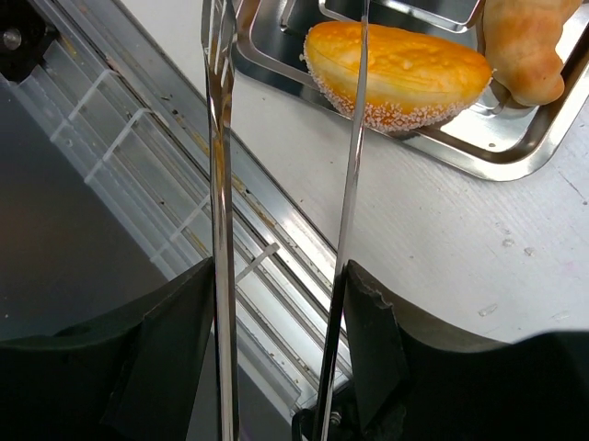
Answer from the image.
Prompt: how far is the glossy seeded golden bun @ column 396, row 73 from the silver metal tray @ column 478, row 159 in real life
(Unit: inches) Round it.
Response: 4 inches

Prompt: How far are the spot at pixel column 497, row 317 and the spot at pixel column 77, row 149 from each other, in inches? Round it.
Response: 15 inches

Prompt: What's the distance from my viewpoint to the silver metal tray @ column 478, row 159, in inches? Round it.
Response: 10 inches

Prompt: Checking: how far is the glossy seeded golden bun @ column 396, row 73 from my camera right now, in inches? Round it.
Response: 8 inches

Prompt: How much farther than the spot at pixel column 504, row 351 is the spot at pixel column 77, row 149 from the camera, in inches? Round it.
Response: 12 inches

Prompt: Can you tell how far the spot at pixel column 498, row 25 is from the camera, in inches? Round it.
Response: 9 inches

Prompt: Depth of the spot at pixel column 318, row 208 from the viewer, in inches? Round it.
Response: 11 inches

